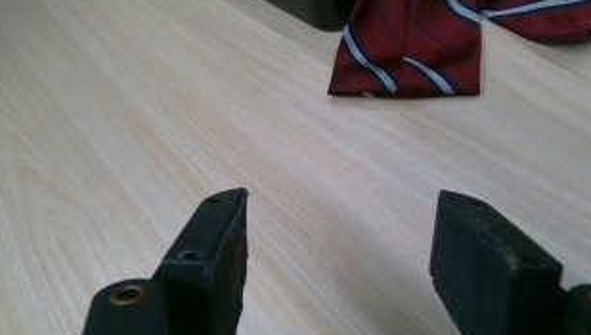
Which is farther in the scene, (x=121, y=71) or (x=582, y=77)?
(x=121, y=71)

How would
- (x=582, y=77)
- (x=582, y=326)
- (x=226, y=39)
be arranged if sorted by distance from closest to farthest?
(x=582, y=326), (x=582, y=77), (x=226, y=39)

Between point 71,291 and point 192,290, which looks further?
point 71,291

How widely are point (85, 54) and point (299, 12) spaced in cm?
13.7

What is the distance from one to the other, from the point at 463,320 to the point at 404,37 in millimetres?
144

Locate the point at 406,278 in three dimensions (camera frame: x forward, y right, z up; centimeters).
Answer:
(14.7, 4.0, -4.0)

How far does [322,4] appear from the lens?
199 mm

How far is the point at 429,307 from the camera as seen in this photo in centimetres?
14.0

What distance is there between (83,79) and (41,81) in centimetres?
3.2

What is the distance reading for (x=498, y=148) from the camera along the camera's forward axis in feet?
0.526

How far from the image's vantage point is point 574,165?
14.9 cm

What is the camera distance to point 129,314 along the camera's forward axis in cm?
6.1

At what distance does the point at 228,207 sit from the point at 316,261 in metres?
0.075

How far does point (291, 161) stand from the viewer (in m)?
0.182

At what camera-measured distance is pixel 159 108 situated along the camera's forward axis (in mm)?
218

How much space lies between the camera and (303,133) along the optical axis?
0.188 metres

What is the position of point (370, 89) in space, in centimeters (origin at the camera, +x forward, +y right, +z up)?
(18.2, 3.2, 3.4)

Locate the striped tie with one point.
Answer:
[469, 18]
